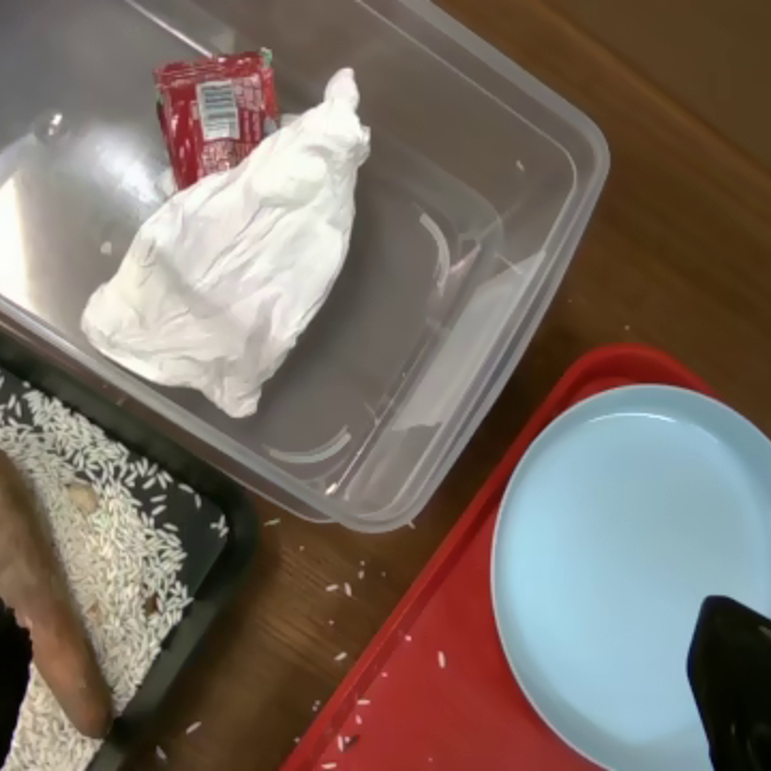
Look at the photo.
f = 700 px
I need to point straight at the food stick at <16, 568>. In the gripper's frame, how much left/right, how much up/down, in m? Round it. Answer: 0.13 left; 0.11 down
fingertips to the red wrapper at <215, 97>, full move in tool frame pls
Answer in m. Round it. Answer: 0.07 left; 0.05 up; 0.27 forward
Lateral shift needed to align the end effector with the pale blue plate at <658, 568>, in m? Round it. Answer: 0.15 right
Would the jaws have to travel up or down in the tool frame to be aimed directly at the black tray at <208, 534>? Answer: down
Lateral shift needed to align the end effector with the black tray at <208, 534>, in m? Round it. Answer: 0.07 left
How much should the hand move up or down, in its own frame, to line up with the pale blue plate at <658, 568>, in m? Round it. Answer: 0.16 down
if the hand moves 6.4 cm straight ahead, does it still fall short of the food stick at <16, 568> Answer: yes
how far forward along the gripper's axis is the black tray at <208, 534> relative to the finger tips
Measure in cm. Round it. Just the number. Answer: 18
